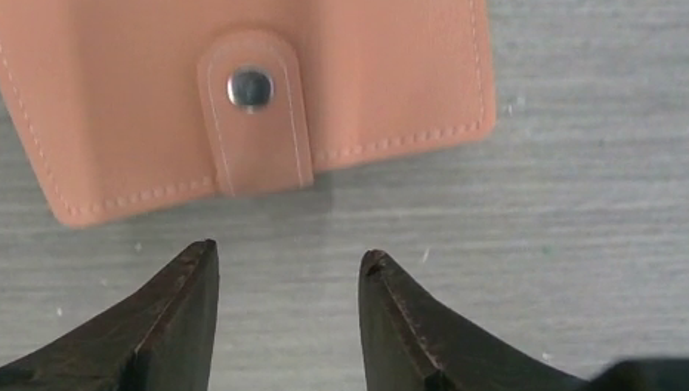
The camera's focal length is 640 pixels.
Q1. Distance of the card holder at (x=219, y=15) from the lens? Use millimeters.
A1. 130 millimetres, roughly.

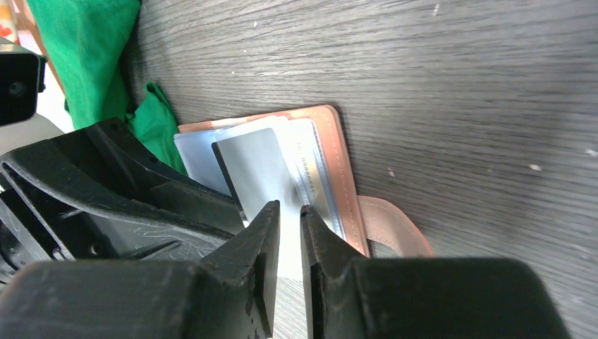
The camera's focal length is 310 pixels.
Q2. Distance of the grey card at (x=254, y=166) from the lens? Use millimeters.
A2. 168 millimetres, roughly.

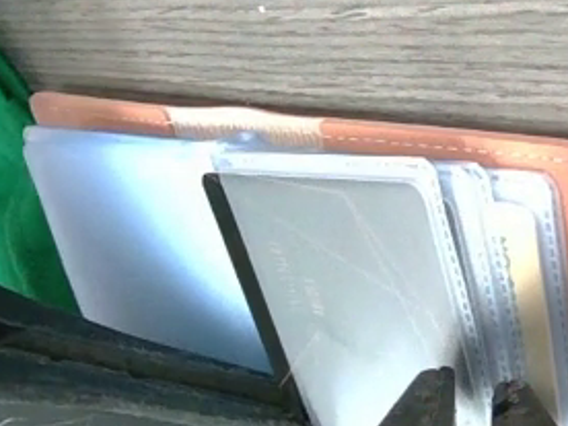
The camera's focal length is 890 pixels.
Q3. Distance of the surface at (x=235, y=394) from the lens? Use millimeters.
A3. 188 millimetres, roughly.

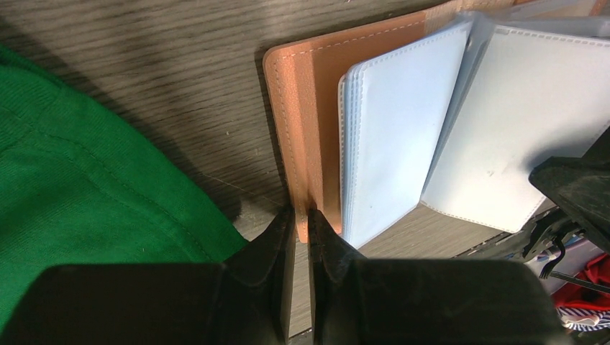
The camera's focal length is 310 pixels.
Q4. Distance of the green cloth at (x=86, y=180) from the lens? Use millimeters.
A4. 91 millimetres, roughly.

